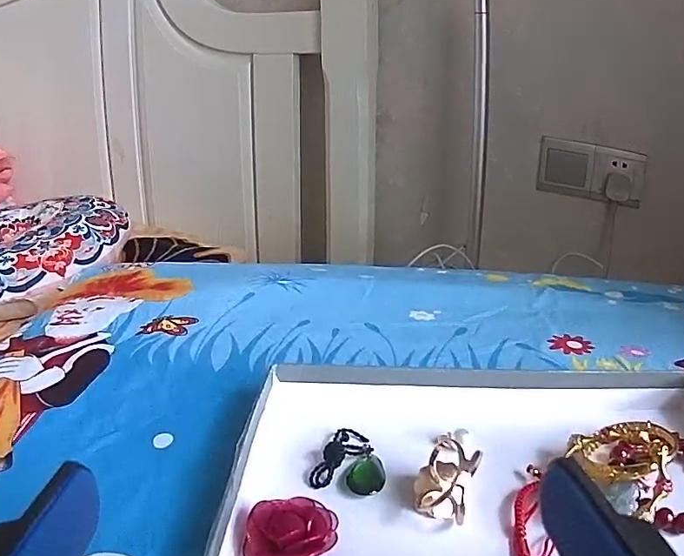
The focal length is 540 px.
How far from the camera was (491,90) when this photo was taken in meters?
0.782

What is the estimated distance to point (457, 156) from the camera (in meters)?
0.836

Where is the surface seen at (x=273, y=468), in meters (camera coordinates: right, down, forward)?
(-0.037, 0.102, 0.274)

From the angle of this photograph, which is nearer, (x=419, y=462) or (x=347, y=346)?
(x=419, y=462)

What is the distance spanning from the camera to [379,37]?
80.1 cm

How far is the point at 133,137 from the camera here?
37.08 inches

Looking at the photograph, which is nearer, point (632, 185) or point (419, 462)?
point (419, 462)

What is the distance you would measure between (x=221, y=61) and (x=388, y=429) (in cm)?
73.7

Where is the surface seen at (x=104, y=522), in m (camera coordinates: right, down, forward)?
(-0.125, 0.127, 0.242)

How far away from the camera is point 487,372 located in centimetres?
32.1

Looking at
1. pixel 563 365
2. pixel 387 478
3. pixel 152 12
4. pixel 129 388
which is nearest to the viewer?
pixel 387 478

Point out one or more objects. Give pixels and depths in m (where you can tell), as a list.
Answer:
- gold ring (443, 484)
- green pendant (363, 477): 0.271 m
- white headboard (114, 90): 0.918 m
- red rose brooch (290, 540): 0.215 m
- red cord bracelet (530, 543)
- patterned cushion (17, 253): 0.634 m

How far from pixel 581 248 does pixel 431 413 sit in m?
0.624

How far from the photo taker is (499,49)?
753mm

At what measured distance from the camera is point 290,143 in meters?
0.860

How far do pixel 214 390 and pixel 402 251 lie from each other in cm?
61.3

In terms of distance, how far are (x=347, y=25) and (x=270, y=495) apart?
68.7 cm

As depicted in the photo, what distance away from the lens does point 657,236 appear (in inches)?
30.52
